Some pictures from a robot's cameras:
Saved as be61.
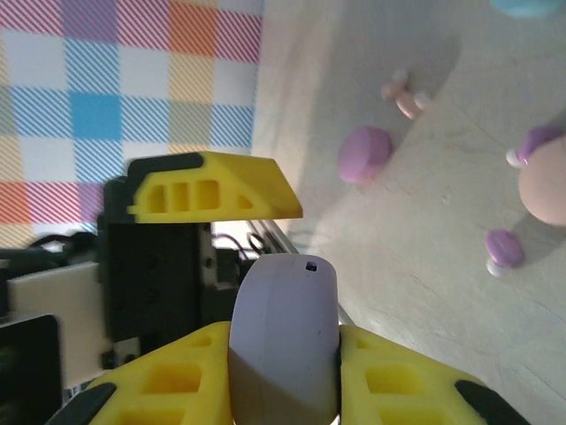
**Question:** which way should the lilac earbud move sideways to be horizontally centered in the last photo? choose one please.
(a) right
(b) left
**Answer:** (b)

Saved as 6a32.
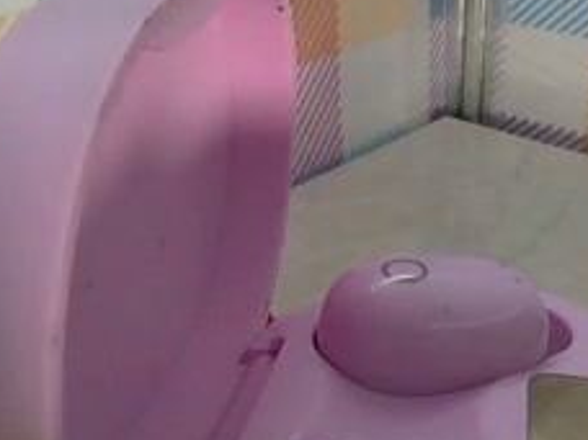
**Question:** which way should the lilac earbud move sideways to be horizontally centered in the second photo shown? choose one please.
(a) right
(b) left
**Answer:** (b)

